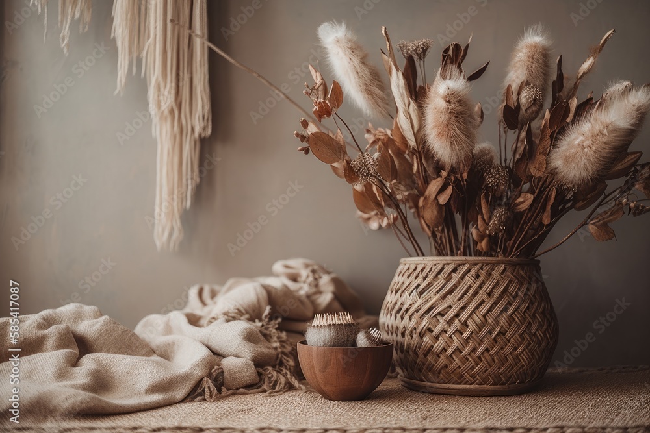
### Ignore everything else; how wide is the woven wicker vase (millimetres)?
217 millimeters

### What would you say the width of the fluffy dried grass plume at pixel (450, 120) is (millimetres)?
64 millimeters

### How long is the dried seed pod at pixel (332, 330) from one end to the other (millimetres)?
64 millimeters

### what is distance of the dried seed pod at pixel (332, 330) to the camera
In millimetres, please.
891 millimeters

